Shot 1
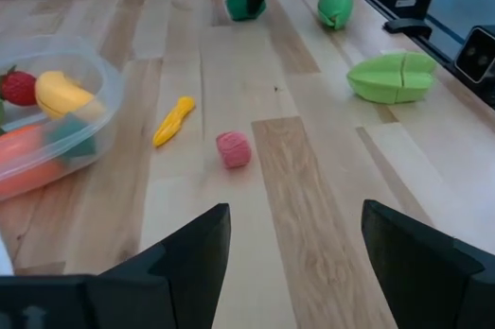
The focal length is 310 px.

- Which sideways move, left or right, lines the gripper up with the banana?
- Left.
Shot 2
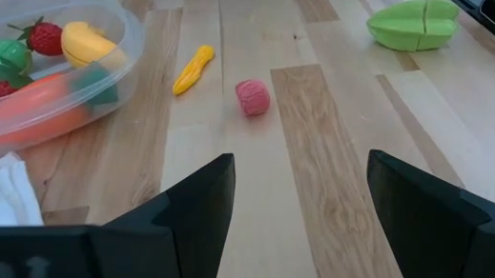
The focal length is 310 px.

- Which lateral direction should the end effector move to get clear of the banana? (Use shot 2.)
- Right.
